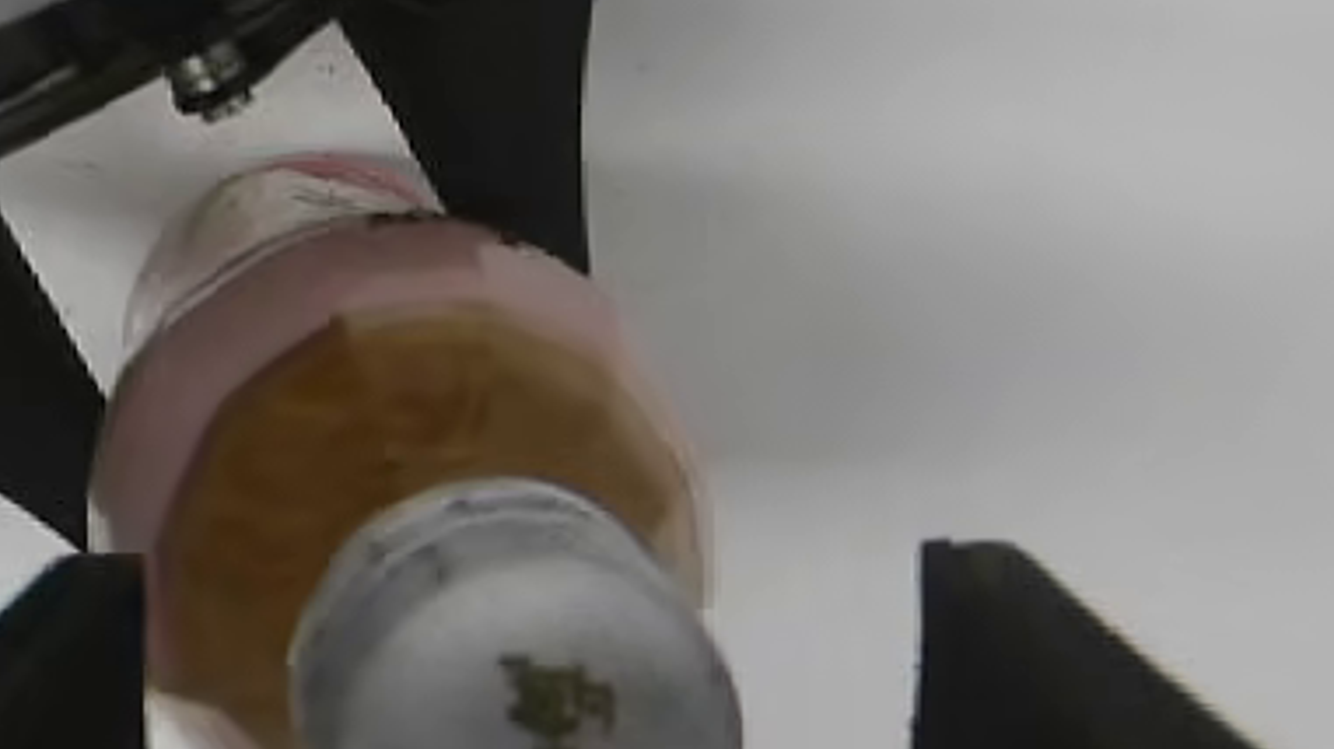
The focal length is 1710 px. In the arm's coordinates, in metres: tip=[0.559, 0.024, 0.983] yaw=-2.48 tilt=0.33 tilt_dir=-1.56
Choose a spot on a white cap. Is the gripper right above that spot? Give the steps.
White cap: pixel (519, 708)
Spot straight below the gripper: (545, 680)
Offset right in the image: about -0.004 m
Offset up in the image: about 0.002 m
Image right, in the arm's axes = (cos(yaw), sin(yaw)) = (cos(-2.48), sin(-2.48)) = (-0.789, -0.614)
Image up, in the arm's axes = (-sin(yaw), cos(yaw)) = (0.614, -0.789)
Move = offset right * image right + offset up * image up = -0.004 * (-0.789, -0.614) + 0.002 * (0.614, -0.789) = (0.004, 0.001) m
Goal = tip + move = (0.559, 0.024) + (0.004, 0.001) = (0.563, 0.025) m
Distance to move = sqrt(0.004^2 + 0.001^2) = 0.004 m
Lined up (within 0.02 m)? 0.004 < 0.02, so yes
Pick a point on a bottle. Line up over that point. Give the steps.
Bottle: pixel (393, 470)
Spot straight below the gripper: (545, 680)
Offset right in the image: about -0.007 m
Offset up in the image: about 0.009 m
Image right, in the arm's axes = (cos(yaw), sin(yaw)) = (cos(-2.48), sin(-2.48)) = (-0.789, -0.614)
Image up, in the arm's axes = (-sin(yaw), cos(yaw)) = (0.614, -0.789)
Move = offset right * image right + offset up * image up = -0.007 * (-0.789, -0.614) + 0.009 * (0.614, -0.789) = (0.011, -0.003) m
Goal = tip + move = (0.559, 0.024) + (0.011, -0.003) = (0.570, 0.021) m
Distance to move = sqrt(0.011^2 + (-0.003)^2) = 0.011 m
Already lined up (within 0.02 m)? 0.011 < 0.02, so yes
